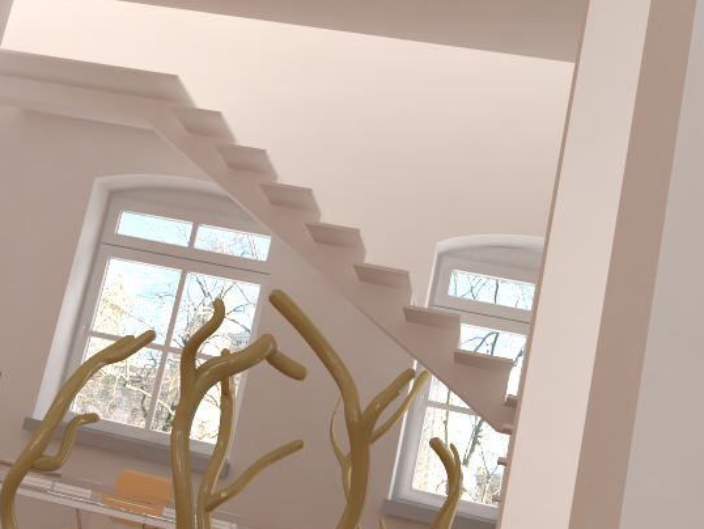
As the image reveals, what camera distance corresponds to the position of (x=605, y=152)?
3.25m

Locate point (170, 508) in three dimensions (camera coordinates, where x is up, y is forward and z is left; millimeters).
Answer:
(-1058, 5041, 788)

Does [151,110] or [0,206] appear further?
[0,206]

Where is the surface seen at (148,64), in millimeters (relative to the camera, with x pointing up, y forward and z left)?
(1354, 7740, 1378)

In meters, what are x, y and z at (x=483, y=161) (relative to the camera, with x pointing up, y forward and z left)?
(0.65, 7.38, -0.82)

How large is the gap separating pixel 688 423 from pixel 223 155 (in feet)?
19.6

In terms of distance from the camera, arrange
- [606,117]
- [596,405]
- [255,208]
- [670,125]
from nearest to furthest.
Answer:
[670,125], [596,405], [606,117], [255,208]

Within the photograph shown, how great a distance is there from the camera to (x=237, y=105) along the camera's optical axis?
25.0 ft

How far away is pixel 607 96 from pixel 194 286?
21.7 feet

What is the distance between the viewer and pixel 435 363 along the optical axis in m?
6.46

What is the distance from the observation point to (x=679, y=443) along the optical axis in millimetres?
690

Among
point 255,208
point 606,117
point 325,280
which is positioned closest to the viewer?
point 606,117

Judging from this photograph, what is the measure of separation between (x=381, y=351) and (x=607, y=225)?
4.05 metres

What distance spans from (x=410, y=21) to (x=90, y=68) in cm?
191

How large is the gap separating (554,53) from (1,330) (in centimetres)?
390

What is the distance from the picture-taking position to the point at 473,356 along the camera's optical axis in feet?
19.9

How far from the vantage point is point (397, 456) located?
7132 millimetres

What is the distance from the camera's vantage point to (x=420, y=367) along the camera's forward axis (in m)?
7.49

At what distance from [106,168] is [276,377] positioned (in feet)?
5.97

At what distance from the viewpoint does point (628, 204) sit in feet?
3.21

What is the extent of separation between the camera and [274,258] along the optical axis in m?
7.37

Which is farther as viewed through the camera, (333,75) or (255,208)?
(333,75)

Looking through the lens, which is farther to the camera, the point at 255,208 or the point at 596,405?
the point at 255,208
